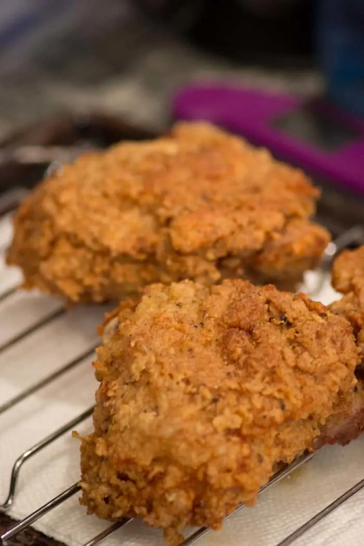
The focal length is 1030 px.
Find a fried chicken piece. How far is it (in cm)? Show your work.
Location: (166, 217)
Edges: (13, 236), (315, 201)
Apparent size = √((315 − 13)² + (236 − 201)²) = 304 px
Physical size ≈ 12.0 cm
Distance = focal length × physical size / apparent size = 1030 × 12.0 / 304 = 40.7 cm
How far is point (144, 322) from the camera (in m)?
0.35
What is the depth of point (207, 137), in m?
0.45
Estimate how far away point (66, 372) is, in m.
0.41
